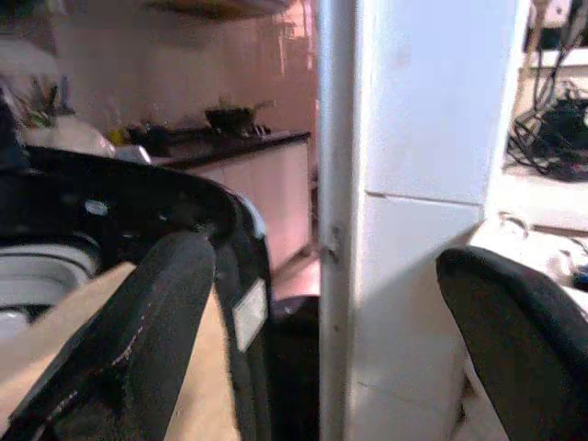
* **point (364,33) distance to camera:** 37.5 centimetres
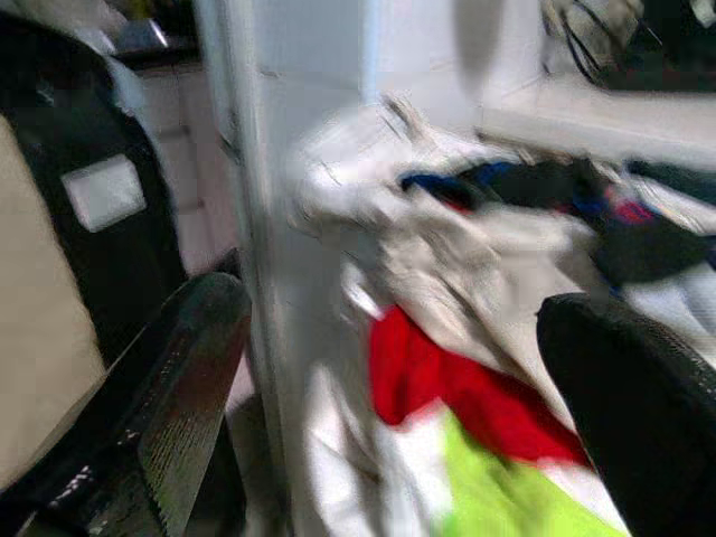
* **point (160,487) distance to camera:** 6.3 centimetres
